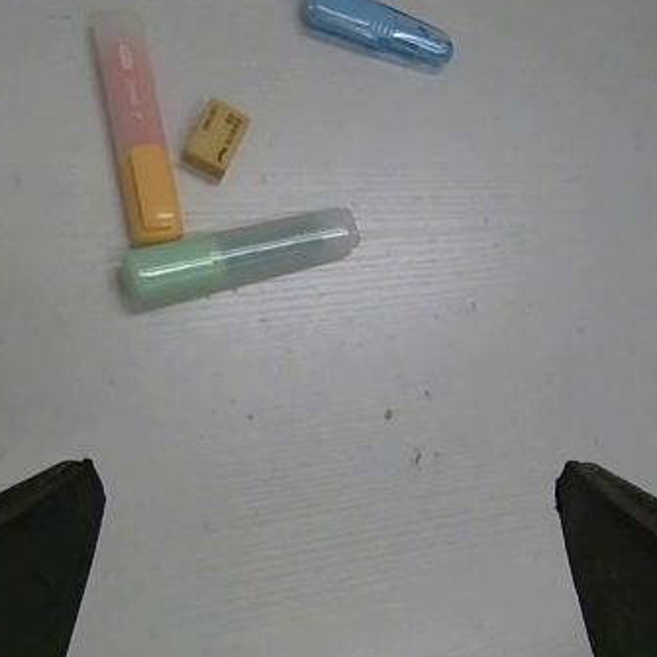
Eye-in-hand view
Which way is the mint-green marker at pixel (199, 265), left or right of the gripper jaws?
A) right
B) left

B

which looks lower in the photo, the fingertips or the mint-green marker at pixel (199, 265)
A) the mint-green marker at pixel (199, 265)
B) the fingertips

B

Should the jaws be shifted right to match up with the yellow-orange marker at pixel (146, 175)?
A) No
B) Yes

A

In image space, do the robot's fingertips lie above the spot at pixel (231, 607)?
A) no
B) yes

B

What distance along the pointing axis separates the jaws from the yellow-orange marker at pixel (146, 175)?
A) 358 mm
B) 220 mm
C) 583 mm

B

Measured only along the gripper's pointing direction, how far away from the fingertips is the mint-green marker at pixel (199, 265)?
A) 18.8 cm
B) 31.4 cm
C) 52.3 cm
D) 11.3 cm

A

